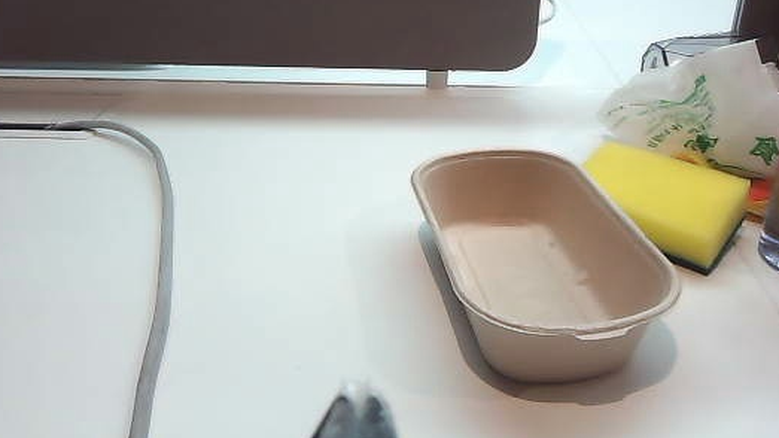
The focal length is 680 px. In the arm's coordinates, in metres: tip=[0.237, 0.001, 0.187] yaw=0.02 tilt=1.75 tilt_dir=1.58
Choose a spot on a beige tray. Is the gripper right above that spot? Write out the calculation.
Beige tray: at (544, 259)
Where the gripper would land: below the picture
Offset right in the picture ~ 0.075 m
Offset up in the picture ~ 0.288 m
Picture right, in the arm's axes = (cos(yaw), sin(yaw)) = (cos(0.02), sin(0.02)) = (1.000, 0.020)
Picture up, in the arm's axes = (-sin(yaw), cos(yaw)) = (-0.020, 1.000)
Move = offset right * picture right + offset up * picture up = 0.075 * (1.000, 0.020) + 0.288 * (-0.020, 1.000) = (0.069, 0.289) m
Goal = tip + move = (0.237, 0.001) + (0.069, 0.289) = (0.306, 0.290) m
Distance to move = sqrt(0.069**2 + 0.289**2) = 0.297 m
Lined up (within 0.02 m)? 0.297 >= 0.02, so no
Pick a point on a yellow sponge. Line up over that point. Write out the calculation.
Yellow sponge: at (671, 200)
Where the gripper would land: below the picture
Offset right in the picture ~ 0.155 m
Offset up in the picture ~ 0.306 m
Picture right, in the arm's axes = (cos(yaw), sin(yaw)) = (cos(0.02), sin(0.02)) = (1.000, 0.020)
Picture up, in the arm's axes = (-sin(yaw), cos(yaw)) = (-0.020, 1.000)
Move = offset right * picture right + offset up * picture up = 0.155 * (1.000, 0.020) + 0.306 * (-0.020, 1.000) = (0.149, 0.309) m
Goal = tip + move = (0.237, 0.001) + (0.149, 0.309) = (0.386, 0.310) m
Distance to move = sqrt(0.149**2 + 0.309**2) = 0.343 m
Lined up before the move (within 0.02 m)? 0.343 >= 0.02, so no
